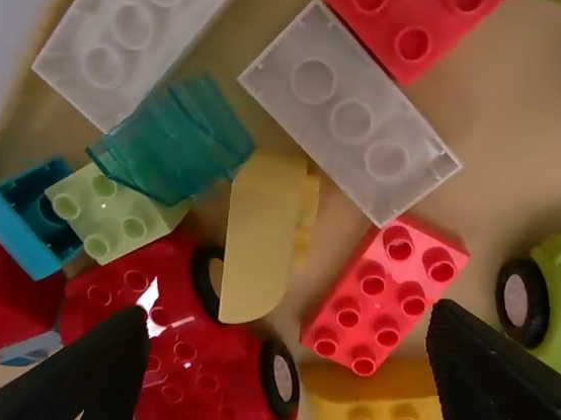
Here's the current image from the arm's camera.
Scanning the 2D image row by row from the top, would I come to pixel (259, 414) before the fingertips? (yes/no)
No.
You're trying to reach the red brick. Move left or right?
Right, judging by the image.
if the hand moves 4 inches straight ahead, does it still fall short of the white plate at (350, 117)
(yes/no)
No
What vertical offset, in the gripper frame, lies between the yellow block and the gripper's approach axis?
Target offset 2.6 inches down.
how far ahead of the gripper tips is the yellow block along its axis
1.2 inches in the pointing direction.
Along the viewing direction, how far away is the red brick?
Roughly 5.5 inches from the viewpoint.
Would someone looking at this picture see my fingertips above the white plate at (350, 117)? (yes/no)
No.
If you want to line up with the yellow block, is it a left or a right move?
It's right for the yellow block.
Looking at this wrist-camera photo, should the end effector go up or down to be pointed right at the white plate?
Up, toward the white plate.
